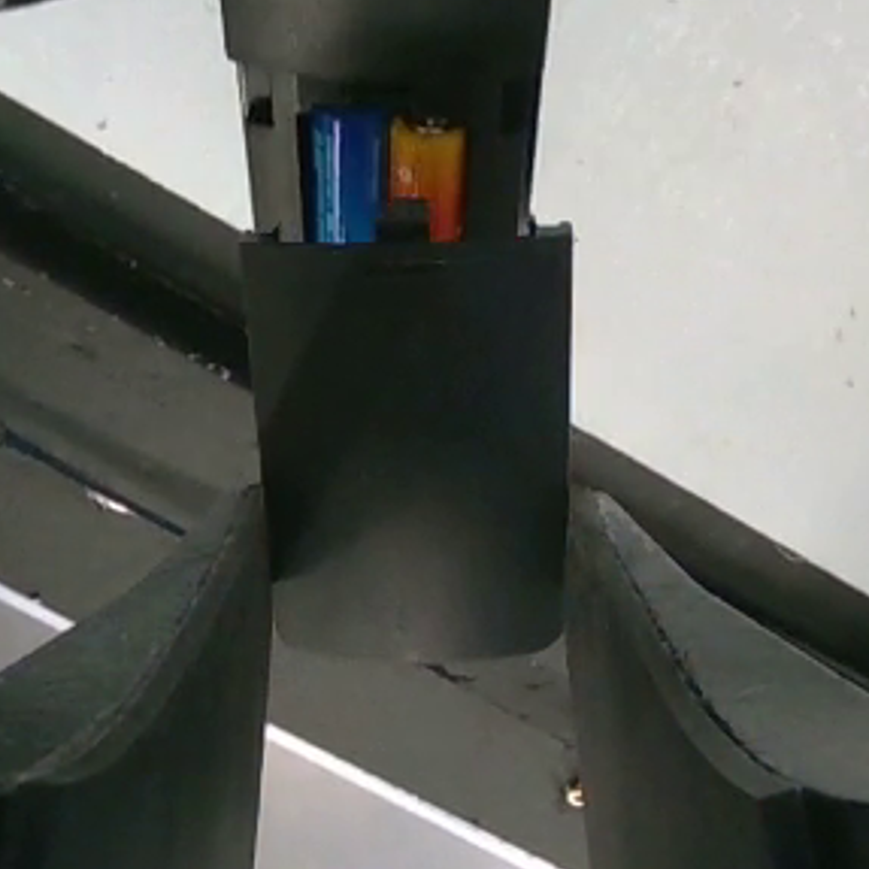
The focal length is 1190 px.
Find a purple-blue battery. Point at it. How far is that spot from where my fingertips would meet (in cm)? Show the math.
Where the fingertips would meet: pixel (421, 506), depth ≈ 14.9 cm
Purple-blue battery: pixel (346, 134), depth ≈ 12.3 cm
Ahead = object depth − fingertip depth = 12.3 − 14.9 = -2.6 cm
Right of the fingertips ≈ -0.8 cm
Down from the fingertips ≈ -4.1 cm
Distance = √(ahead² + right² + down²) = √((-2.6)² + (-0.8)² + (-4.1)²) = 4.9 cm
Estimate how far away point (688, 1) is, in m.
0.27
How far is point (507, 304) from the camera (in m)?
0.13
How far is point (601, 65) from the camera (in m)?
0.28
